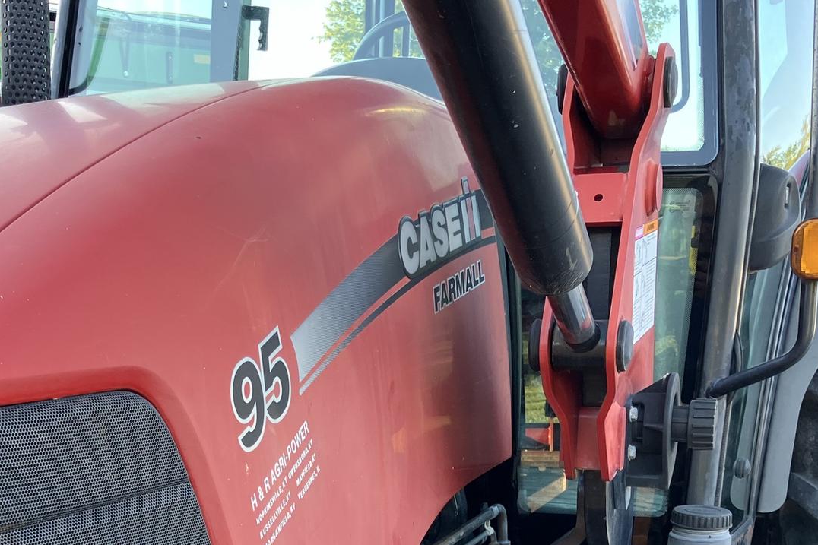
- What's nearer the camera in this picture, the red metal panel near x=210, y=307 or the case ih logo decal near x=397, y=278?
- the red metal panel
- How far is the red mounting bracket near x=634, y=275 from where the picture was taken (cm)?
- 269.8 centimetres
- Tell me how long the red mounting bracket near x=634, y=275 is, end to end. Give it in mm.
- 665 millimetres
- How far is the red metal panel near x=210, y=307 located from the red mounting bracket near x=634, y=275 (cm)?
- 84.1 centimetres
